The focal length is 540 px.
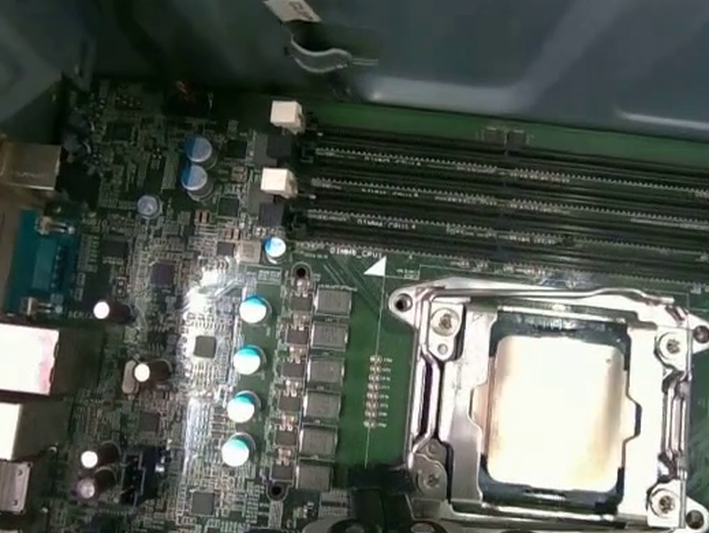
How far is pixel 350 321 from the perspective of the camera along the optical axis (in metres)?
0.170

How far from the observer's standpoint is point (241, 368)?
0.519 ft

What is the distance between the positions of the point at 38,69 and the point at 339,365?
10.8cm

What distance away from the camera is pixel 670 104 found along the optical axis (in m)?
0.166

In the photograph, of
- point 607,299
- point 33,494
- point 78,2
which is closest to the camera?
point 78,2

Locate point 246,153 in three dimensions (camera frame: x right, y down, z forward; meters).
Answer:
(-0.035, -0.037, 0.177)

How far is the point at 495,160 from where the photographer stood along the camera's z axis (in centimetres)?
17.7

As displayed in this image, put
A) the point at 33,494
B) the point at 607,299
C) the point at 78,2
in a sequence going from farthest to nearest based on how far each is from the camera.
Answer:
the point at 607,299, the point at 33,494, the point at 78,2

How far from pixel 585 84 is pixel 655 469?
117 mm

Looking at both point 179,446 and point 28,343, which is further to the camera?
point 179,446

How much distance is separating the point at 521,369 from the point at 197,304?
102mm

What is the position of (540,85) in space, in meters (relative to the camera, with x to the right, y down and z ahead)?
(0.056, -0.054, 0.164)

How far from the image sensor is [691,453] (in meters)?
0.168

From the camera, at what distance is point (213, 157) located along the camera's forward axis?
0.170 m

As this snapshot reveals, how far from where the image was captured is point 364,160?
0.175 metres

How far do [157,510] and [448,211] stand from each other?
129mm

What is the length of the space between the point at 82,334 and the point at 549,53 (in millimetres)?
153

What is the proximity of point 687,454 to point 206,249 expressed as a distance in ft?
0.540

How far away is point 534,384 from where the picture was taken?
16.1 cm

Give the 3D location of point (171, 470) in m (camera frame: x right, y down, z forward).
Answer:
(-0.056, 0.063, 0.162)

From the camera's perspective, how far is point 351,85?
177mm

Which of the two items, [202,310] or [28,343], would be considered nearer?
[28,343]
